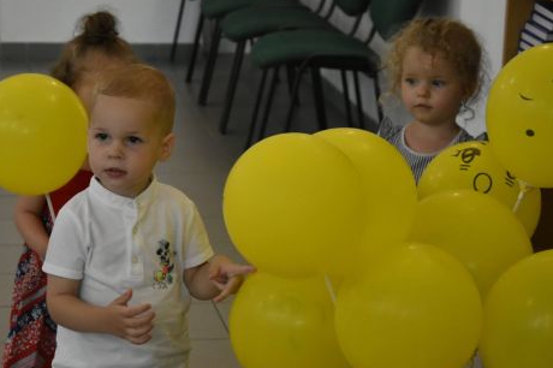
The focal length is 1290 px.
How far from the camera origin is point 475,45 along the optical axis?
8.70 feet

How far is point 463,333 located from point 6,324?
6.56ft

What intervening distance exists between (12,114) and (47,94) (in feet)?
0.23

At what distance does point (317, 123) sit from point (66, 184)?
3.16 metres

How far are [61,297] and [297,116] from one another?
410cm

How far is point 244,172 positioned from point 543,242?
1278 mm

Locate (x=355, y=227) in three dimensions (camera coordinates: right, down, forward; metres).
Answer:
(0.10, 0.06, 1.72)

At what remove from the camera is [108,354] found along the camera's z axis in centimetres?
206

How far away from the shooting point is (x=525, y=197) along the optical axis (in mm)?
2217

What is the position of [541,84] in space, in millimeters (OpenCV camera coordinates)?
(414, -155, 2032)

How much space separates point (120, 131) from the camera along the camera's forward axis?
2001mm

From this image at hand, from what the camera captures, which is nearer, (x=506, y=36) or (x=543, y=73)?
(x=543, y=73)

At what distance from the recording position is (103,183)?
6.78 ft

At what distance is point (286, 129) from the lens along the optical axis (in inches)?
221

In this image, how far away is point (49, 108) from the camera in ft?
6.95

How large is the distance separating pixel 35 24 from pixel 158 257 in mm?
5239

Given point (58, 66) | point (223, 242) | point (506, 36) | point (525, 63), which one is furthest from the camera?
point (223, 242)

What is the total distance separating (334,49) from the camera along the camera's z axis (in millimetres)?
4885

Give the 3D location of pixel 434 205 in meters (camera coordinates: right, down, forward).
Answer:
(0.24, 0.03, 1.99)

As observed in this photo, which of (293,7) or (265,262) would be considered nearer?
(265,262)

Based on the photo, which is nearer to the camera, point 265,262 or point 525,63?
point 265,262

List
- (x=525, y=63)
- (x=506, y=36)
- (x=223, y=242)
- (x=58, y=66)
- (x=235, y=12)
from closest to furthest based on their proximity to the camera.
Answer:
(x=525, y=63) → (x=58, y=66) → (x=506, y=36) → (x=223, y=242) → (x=235, y=12)

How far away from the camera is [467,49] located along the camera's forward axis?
2625 millimetres
